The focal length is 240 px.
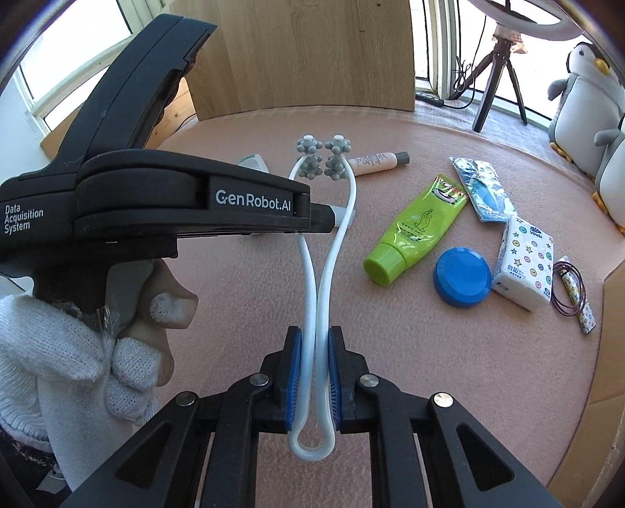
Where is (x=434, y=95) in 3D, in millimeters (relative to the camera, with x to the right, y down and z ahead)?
(251, -365, 353)

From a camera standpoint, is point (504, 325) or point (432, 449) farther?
point (504, 325)

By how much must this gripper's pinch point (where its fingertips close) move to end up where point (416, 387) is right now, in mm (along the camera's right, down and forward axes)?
(70, 43, 14)

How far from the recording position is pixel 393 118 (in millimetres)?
317

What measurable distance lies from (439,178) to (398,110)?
21.2cm

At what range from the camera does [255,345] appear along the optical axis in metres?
0.18

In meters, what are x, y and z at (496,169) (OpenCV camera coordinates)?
(0.236, -0.132, 0.224)

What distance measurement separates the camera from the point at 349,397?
0.07 metres

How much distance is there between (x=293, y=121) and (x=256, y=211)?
381 millimetres

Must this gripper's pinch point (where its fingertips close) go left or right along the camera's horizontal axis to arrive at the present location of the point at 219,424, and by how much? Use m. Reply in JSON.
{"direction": "left", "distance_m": 0.027}

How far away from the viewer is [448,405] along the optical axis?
6.0 centimetres

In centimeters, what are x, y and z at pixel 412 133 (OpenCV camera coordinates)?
(14.2, -19.9, 28.6)

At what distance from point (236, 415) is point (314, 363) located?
52 millimetres

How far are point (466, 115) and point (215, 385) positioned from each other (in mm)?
533

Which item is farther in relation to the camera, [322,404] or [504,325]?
[504,325]

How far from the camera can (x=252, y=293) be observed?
0.679 ft

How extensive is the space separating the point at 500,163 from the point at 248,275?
345 millimetres

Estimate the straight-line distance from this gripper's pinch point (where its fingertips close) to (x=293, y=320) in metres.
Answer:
0.06

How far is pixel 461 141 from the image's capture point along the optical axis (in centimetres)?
26.2

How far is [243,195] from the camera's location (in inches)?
2.88

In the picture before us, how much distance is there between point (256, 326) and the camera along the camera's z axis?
0.626 feet

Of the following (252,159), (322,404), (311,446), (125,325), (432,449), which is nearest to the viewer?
(432,449)

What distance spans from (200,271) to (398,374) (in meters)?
0.21

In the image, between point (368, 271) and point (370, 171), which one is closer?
point (368, 271)

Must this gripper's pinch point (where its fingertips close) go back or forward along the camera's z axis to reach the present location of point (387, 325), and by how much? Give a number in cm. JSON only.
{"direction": "forward", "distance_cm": 4.0}

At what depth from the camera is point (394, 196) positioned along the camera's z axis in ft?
0.76

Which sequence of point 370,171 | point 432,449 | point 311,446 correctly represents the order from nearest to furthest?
1. point 432,449
2. point 311,446
3. point 370,171
